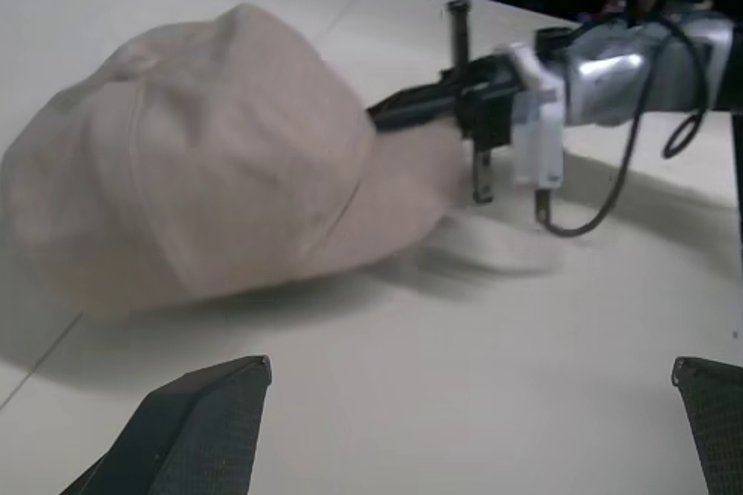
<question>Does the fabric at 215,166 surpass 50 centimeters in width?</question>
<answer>No</answer>
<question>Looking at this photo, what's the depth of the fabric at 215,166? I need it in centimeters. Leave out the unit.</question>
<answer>30.1</answer>
